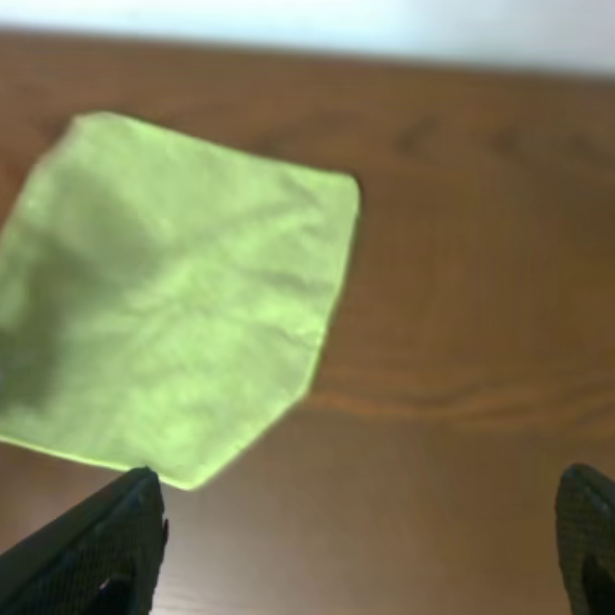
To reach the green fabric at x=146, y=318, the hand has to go left.
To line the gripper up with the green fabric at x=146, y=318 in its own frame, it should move 0.18 meters to the left and 0.14 meters down.
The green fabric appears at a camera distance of 0.48 meters.
